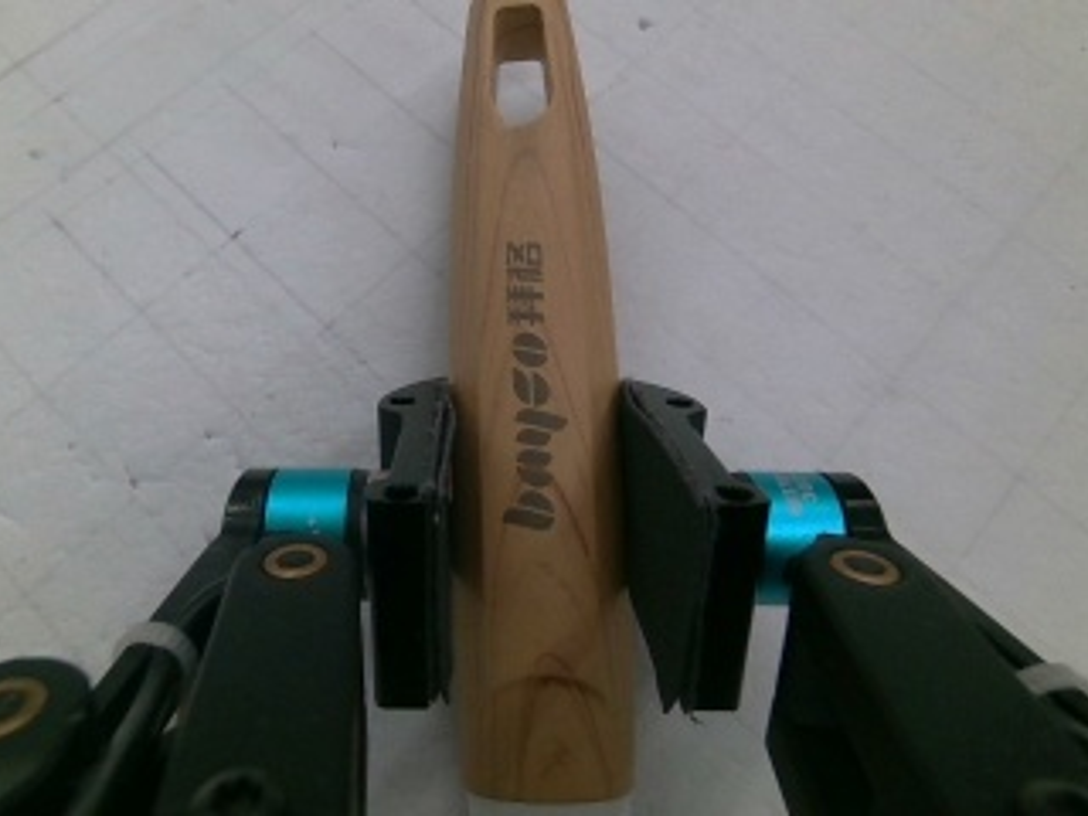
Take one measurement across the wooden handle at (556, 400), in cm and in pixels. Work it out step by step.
Actual span ≈ 1.9 cm
Edge pixels: (457, 402), (614, 400)
Apparent span = √((614 − 457)² + (402 − 400)²) = 157 px
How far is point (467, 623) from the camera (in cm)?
8.4
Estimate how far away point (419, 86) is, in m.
0.14
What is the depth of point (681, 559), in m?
0.07
